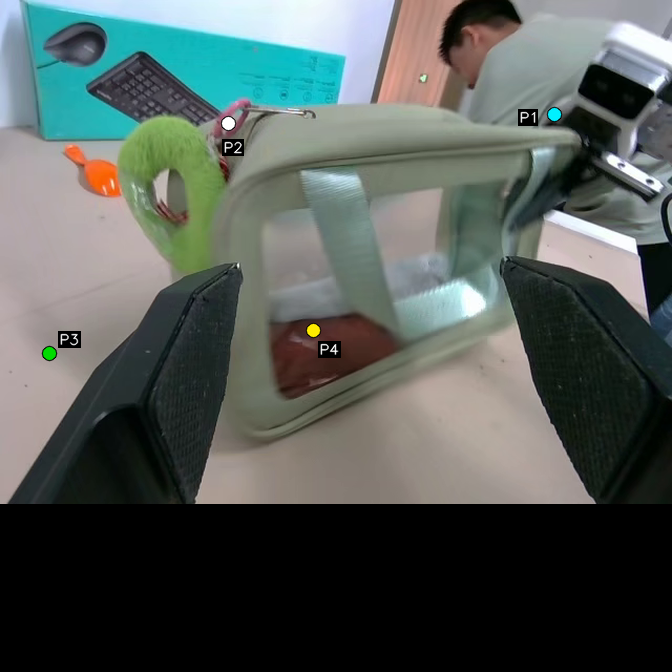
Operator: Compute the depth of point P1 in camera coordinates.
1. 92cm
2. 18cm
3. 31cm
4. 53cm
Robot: 3
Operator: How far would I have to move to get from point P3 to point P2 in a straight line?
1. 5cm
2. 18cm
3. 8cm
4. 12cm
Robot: 2
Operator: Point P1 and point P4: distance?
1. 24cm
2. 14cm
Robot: 1
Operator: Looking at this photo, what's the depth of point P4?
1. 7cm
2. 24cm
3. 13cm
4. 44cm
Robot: 2
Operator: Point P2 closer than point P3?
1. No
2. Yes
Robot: 2
